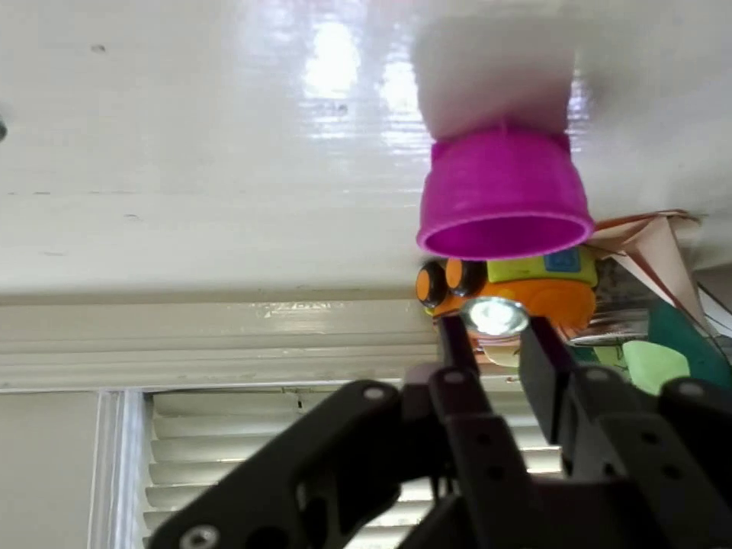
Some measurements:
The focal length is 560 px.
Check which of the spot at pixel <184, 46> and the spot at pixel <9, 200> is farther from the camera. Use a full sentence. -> Of the spot at pixel <184, 46> and the spot at pixel <9, 200>, the more distant from the viewpoint is the spot at pixel <9, 200>.
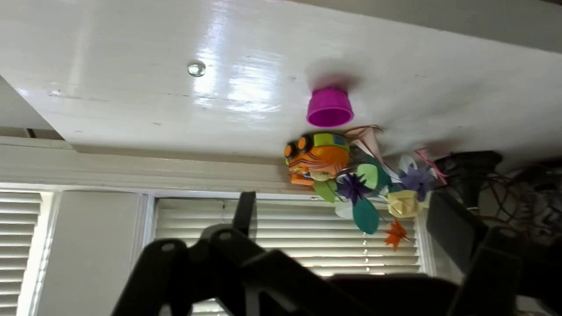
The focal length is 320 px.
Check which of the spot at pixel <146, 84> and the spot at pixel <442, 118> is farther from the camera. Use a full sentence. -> Of the spot at pixel <146, 84> and the spot at pixel <442, 118>, the more distant from the viewpoint is the spot at pixel <442, 118>.
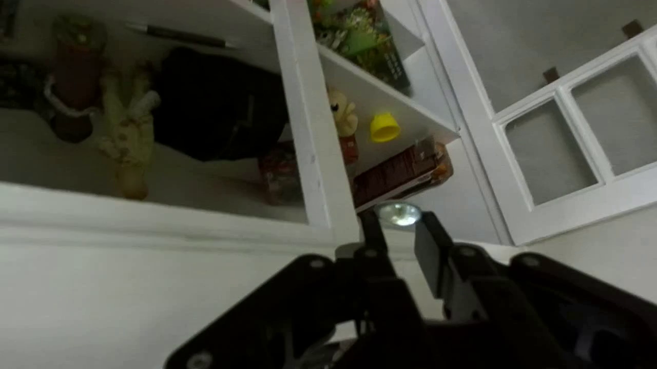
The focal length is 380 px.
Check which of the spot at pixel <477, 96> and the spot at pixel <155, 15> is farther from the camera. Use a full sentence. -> Of the spot at pixel <477, 96> and the spot at pixel <155, 15>, the more distant from the viewpoint is the spot at pixel <477, 96>.
